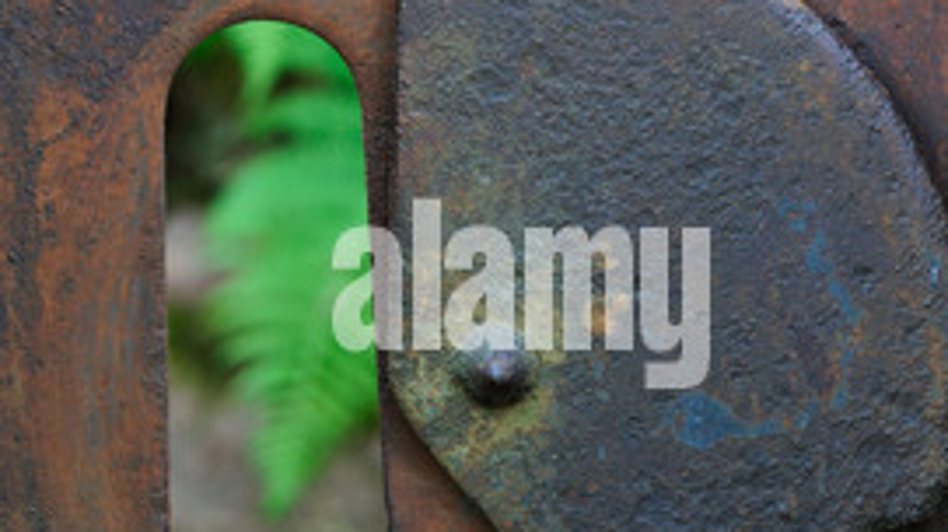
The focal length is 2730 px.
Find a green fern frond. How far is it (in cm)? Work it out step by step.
Pixel: (292, 271)
Endpoints: (288, 509), (292, 29)
Apparent size = sqrt((292 - 288)**2 + (509 - 29)**2) = 480 px
True size ~ 20.8 cm
Depth = focal length * true size / apparent size = 2730 * 20.8 / 480 = 118.3 cm
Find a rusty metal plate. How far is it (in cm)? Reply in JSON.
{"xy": [792, 292], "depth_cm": 70.3}
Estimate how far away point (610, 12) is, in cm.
70.3
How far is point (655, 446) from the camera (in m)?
0.707
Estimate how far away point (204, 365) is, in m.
1.241
